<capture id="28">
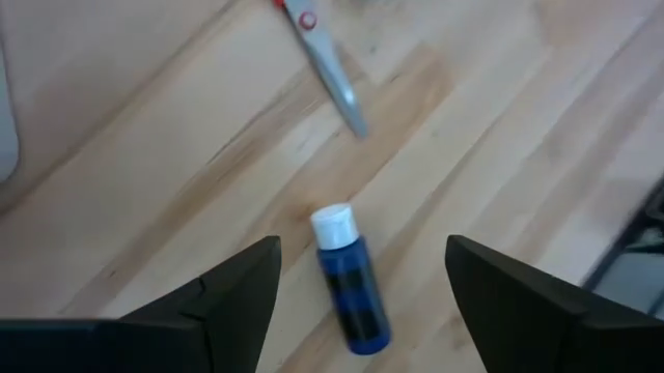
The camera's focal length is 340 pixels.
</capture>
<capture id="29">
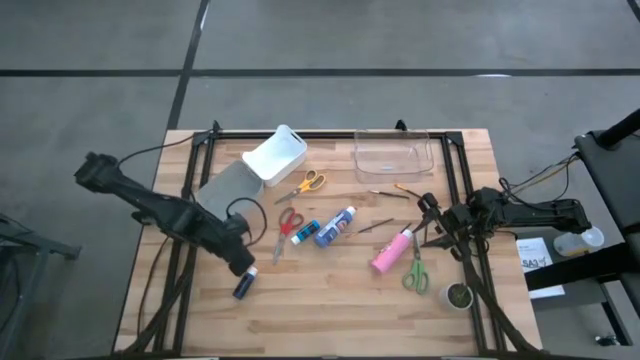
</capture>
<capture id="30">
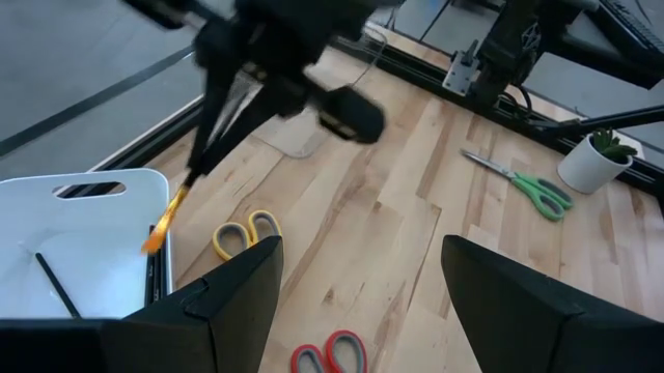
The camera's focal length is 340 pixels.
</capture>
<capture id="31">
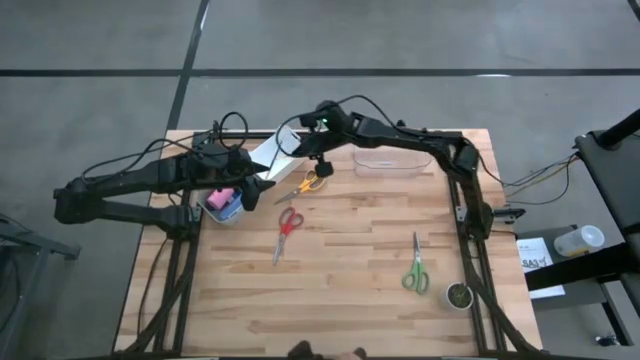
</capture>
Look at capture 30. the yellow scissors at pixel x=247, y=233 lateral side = Left.
